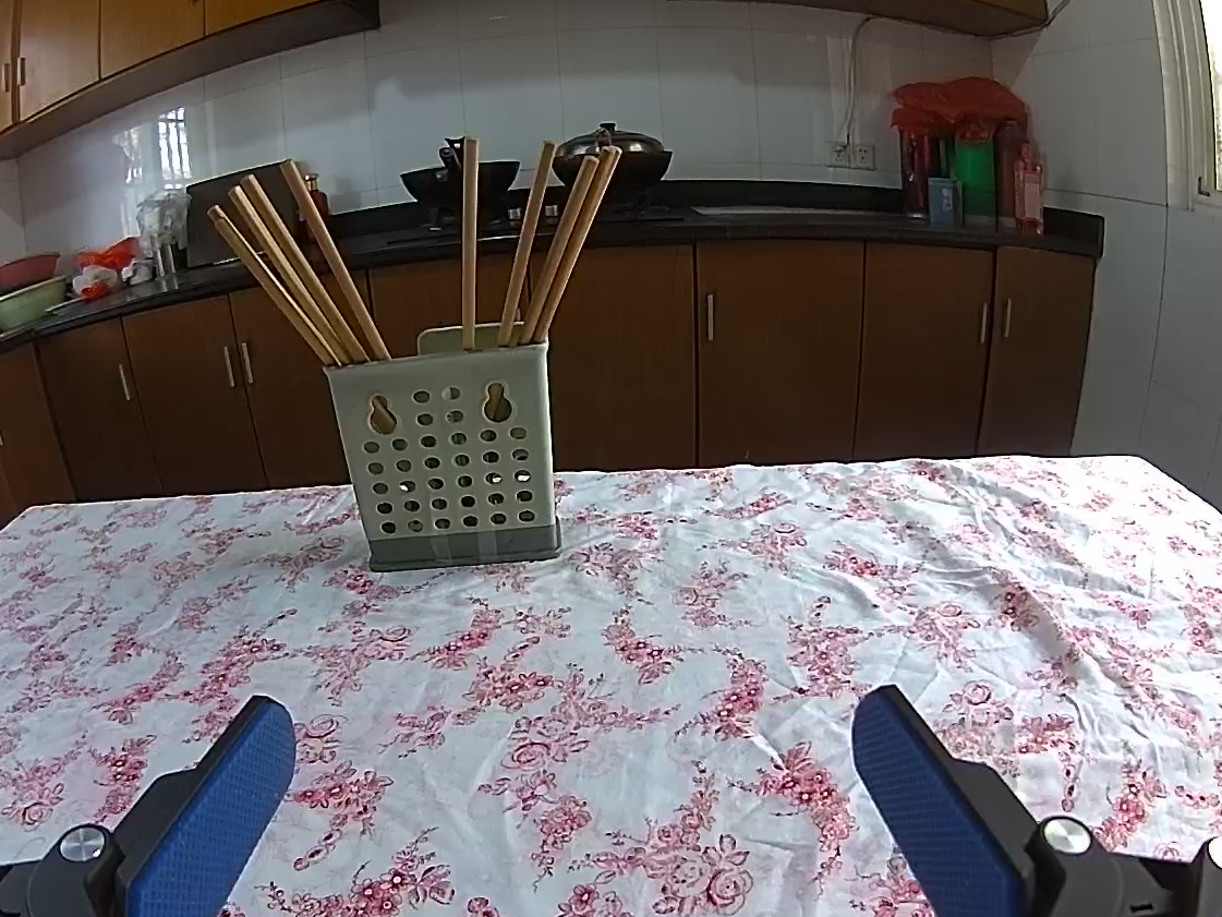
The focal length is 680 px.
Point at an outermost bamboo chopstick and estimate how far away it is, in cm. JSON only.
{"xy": [222, 221], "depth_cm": 29.4}
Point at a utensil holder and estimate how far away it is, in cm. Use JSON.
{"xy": [446, 433], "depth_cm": 38.8}
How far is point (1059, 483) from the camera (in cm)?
48.8
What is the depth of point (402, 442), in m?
0.393
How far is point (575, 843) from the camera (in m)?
0.237
